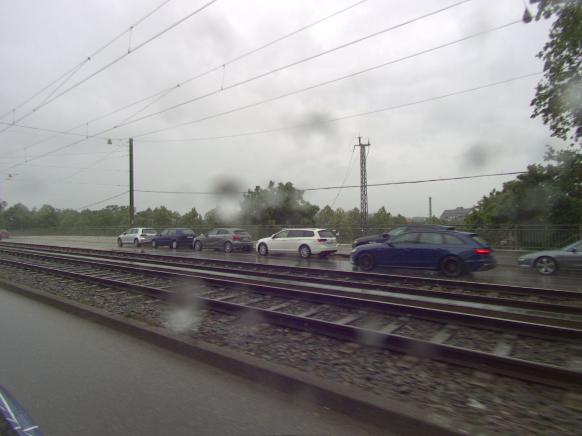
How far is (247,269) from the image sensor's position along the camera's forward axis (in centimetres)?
1154

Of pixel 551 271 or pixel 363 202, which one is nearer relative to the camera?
pixel 551 271

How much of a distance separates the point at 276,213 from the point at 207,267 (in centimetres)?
2217

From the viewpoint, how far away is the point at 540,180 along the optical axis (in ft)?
59.7

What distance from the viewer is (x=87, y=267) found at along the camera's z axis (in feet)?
40.4

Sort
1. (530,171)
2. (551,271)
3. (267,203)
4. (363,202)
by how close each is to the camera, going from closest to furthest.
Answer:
(551,271), (530,171), (267,203), (363,202)

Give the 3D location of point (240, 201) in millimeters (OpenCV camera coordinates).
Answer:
(-4943, -1579, 35237)

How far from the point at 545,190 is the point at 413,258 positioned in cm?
1205

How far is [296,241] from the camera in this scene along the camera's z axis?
18180mm

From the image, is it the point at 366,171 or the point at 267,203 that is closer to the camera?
the point at 267,203

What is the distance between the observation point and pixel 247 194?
3656 centimetres

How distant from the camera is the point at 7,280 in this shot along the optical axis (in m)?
8.86

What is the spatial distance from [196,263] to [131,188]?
33404mm

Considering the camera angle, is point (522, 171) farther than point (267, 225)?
No

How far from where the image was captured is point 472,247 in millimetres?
10538

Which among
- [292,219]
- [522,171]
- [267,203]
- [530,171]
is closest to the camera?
[522,171]

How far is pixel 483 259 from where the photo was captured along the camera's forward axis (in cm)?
1037

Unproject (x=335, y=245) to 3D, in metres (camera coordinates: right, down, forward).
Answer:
(2.22, 1.35, 18.25)

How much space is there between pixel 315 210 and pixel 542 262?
23.4 metres

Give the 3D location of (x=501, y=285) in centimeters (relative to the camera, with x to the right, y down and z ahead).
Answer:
(482, 150, 835)

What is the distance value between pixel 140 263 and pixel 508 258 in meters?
11.7

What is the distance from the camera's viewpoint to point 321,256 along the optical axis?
19.0 metres

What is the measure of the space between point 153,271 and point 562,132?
56.7ft
